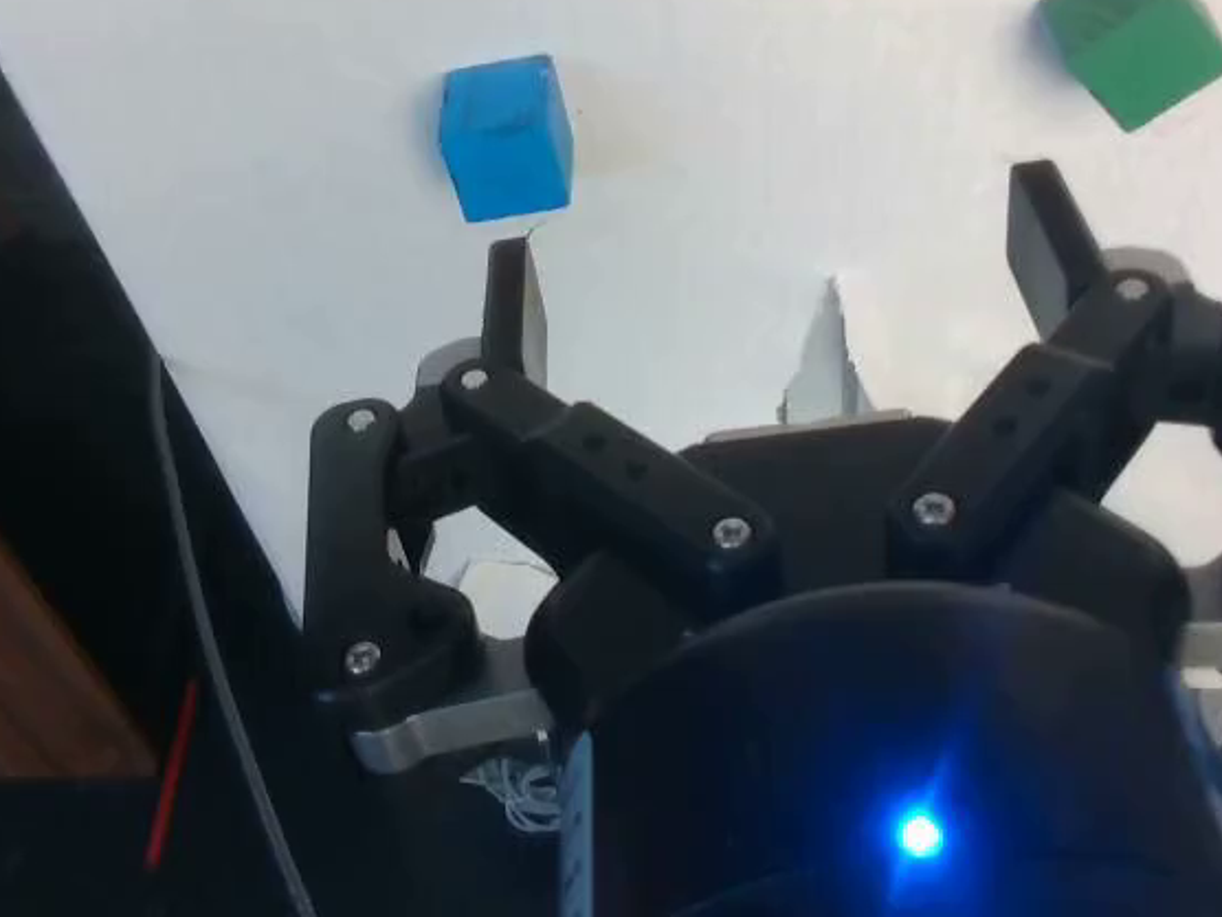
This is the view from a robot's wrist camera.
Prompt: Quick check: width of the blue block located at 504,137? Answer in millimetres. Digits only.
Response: 60

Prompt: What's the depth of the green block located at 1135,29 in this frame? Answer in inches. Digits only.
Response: 20.3

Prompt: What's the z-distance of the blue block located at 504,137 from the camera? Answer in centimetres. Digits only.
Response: 56.8

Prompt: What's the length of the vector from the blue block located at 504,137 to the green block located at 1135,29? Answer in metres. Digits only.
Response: 0.251

